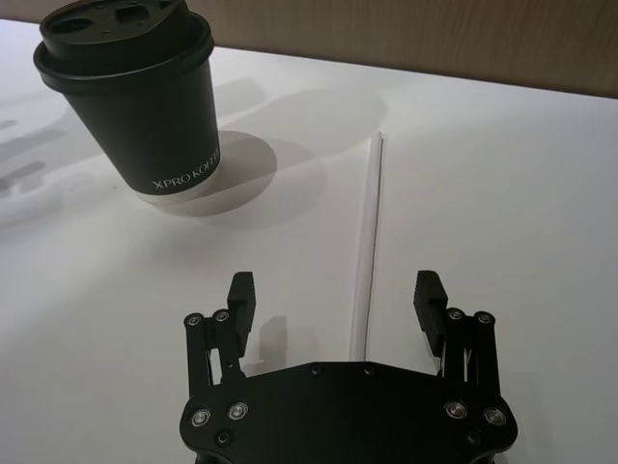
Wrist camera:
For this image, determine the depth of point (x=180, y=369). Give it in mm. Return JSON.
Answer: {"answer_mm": 178}
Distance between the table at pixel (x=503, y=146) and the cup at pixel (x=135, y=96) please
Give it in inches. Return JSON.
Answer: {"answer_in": 9.8}
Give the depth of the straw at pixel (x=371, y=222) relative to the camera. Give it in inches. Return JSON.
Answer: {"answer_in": 9.2}
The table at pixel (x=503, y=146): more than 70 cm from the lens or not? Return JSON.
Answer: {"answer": false}
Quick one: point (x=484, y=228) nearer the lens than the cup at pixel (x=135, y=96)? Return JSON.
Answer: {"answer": false}
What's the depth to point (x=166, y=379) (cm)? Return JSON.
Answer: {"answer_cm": 17.5}
